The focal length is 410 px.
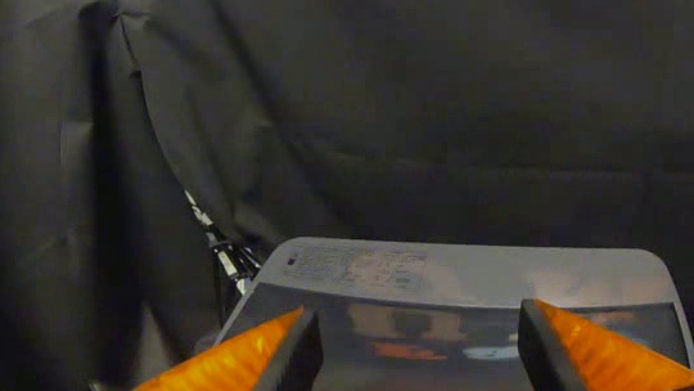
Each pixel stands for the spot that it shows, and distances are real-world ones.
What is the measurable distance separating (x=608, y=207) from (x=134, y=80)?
2.826 feet

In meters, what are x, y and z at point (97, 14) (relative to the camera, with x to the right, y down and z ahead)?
(-0.445, -0.319, 0.541)

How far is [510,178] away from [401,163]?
0.184 m

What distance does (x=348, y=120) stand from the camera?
26.54 inches

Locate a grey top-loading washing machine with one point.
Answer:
[471, 272]

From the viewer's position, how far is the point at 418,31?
1.710 feet

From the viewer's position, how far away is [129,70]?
2.075ft

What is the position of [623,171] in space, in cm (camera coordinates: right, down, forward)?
(42.3, -2.9, 53.6)

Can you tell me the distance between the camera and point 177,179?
2.564 feet

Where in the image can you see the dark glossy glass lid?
(426, 390)

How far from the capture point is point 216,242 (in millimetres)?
919

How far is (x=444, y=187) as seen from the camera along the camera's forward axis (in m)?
0.690

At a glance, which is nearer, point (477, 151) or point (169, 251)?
point (477, 151)

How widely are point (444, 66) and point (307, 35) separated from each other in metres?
0.220

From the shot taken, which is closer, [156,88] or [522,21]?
[522,21]

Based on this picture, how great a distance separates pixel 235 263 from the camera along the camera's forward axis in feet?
3.196

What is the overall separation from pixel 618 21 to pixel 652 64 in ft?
0.284

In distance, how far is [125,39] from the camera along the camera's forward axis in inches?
23.45

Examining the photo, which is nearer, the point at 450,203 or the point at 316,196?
the point at 450,203
